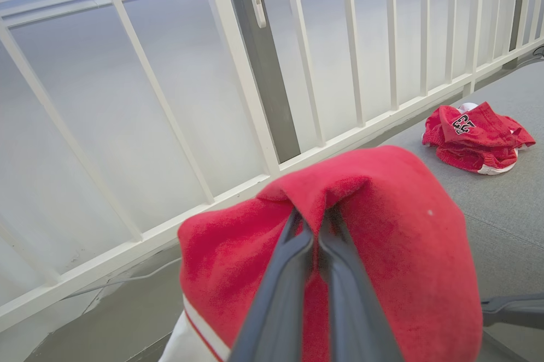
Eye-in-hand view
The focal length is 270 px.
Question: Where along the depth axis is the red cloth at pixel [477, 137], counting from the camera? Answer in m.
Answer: About 0.453m

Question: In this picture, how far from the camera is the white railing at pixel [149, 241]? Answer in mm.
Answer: About 667mm

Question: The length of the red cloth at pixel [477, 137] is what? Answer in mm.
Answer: About 167mm

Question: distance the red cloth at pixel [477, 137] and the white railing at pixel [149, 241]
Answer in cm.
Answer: About 75.3cm

